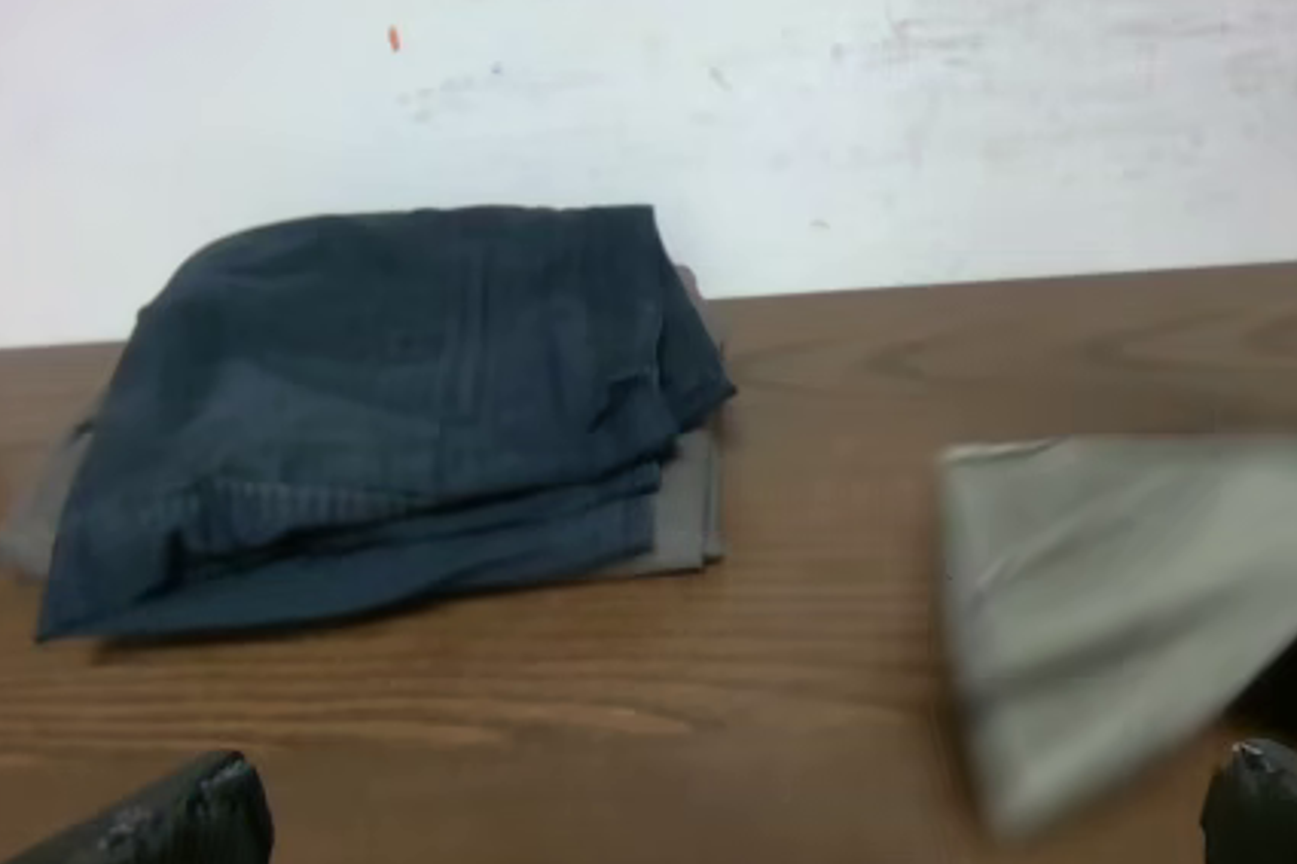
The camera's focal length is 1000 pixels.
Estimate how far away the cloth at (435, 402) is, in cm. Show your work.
Real size ≈ 26.1 cm
Endpoints: (90, 450), (722, 363)
Size in the image = √((722 − 90)² + (450 − 363)²) = 638 px
Distance from the camera = focal length × real size ÷ size in the image = 1000 × 26.1 ÷ 638 = 40.9 cm
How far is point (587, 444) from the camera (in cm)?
40.8
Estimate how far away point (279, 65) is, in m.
0.532
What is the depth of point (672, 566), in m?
0.384
